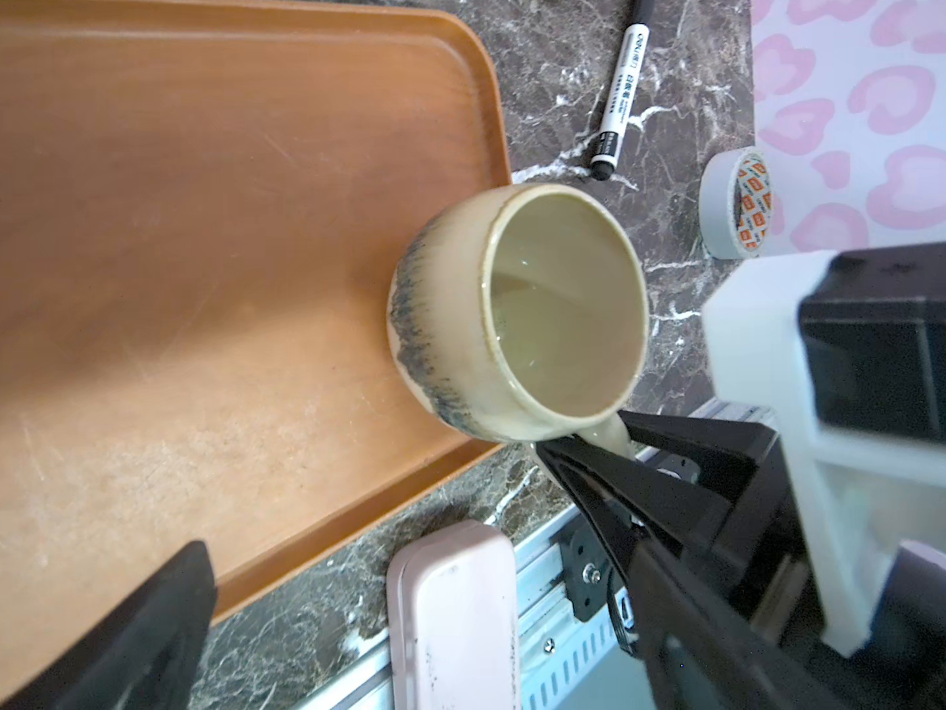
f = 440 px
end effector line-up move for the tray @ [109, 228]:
11.3 cm to the left / 4.1 cm up
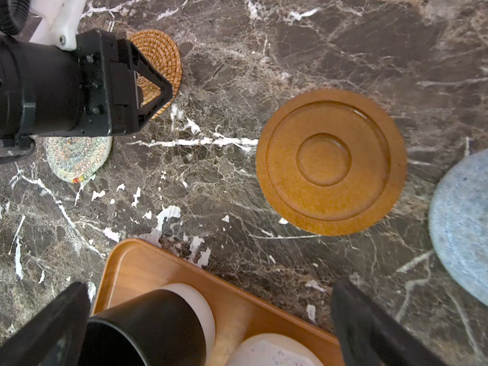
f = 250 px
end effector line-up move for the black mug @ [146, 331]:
3.8 cm to the left / 7.3 cm down
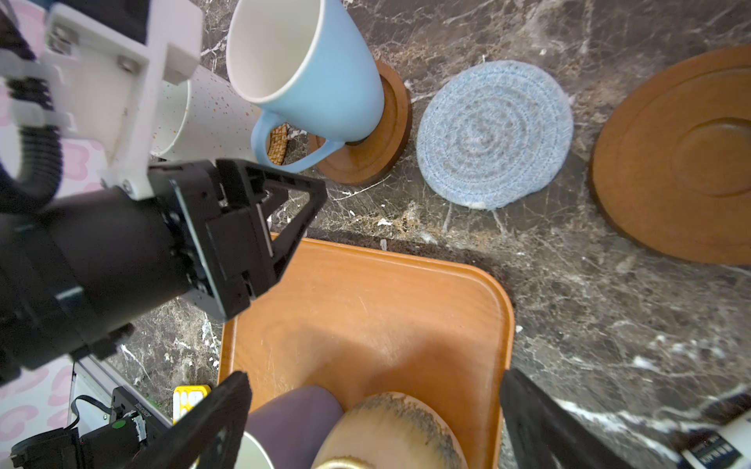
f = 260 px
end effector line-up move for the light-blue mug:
3.5 cm to the left / 10.0 cm up
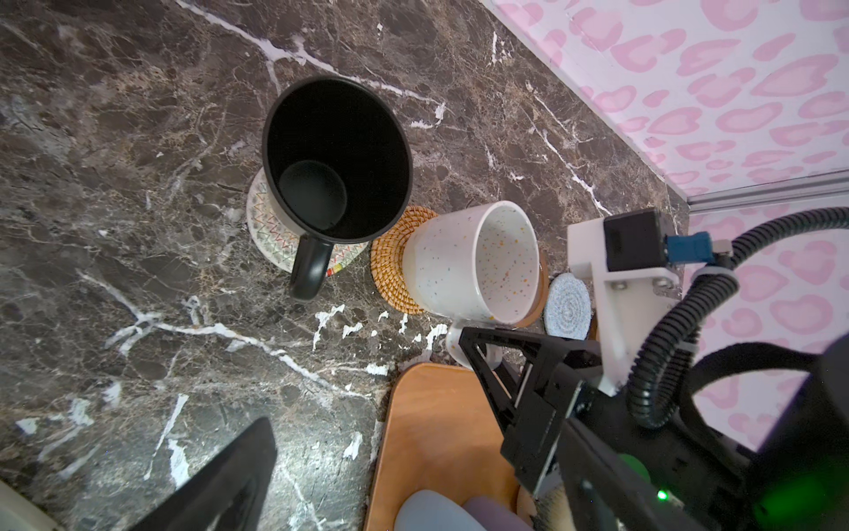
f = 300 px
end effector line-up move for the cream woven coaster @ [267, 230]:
11.9 cm to the left / 0.3 cm up
